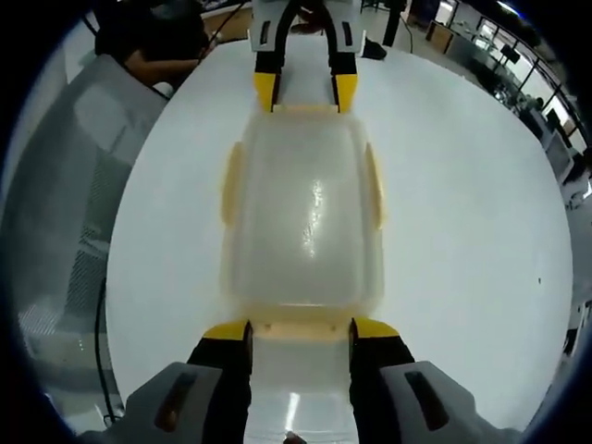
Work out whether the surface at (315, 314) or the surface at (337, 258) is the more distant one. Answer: surface at (337, 258)
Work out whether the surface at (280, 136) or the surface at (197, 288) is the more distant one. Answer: surface at (280, 136)
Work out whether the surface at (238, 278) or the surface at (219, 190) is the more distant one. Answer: surface at (219, 190)
